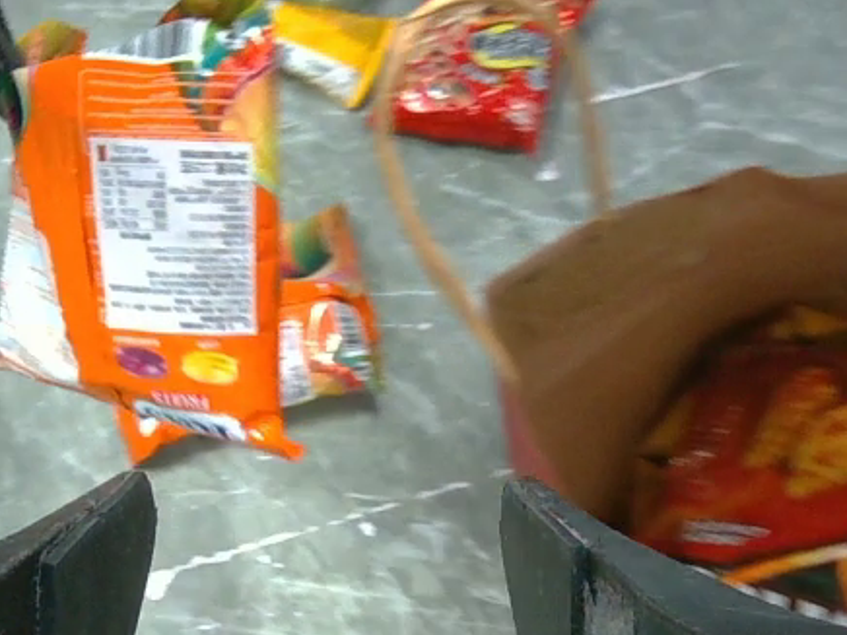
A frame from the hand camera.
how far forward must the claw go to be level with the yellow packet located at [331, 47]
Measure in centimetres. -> 43.1cm
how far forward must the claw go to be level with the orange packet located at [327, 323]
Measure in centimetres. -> 23.1cm
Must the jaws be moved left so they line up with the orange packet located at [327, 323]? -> yep
